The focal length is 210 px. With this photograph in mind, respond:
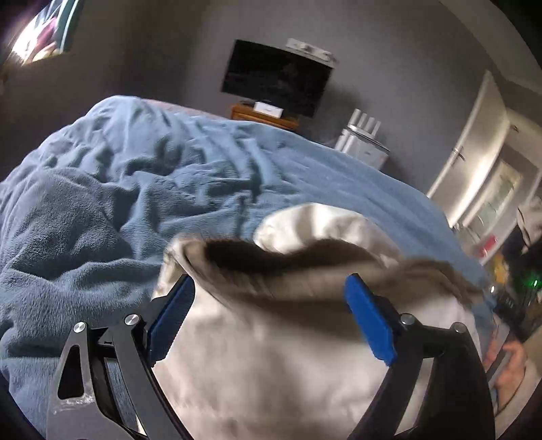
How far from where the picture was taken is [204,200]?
35.0 centimetres

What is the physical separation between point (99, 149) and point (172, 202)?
255 millimetres

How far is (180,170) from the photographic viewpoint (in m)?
0.38

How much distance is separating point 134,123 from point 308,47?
1418 millimetres

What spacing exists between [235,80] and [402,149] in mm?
1487

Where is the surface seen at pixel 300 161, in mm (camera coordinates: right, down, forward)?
(83, -164, 556)

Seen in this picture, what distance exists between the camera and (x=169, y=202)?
0.31m

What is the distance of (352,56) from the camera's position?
3.666ft

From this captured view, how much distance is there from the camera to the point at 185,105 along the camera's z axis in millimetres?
1364

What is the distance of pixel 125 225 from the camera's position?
0.824 feet

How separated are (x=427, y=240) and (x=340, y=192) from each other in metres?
0.31

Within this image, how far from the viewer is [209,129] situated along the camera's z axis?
54.0cm

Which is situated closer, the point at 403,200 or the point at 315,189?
the point at 315,189

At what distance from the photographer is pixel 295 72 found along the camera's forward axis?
1133mm

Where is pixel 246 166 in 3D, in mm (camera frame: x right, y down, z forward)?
(-54, -123, 454)

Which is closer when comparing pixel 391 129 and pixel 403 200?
pixel 403 200

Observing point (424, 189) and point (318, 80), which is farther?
point (424, 189)
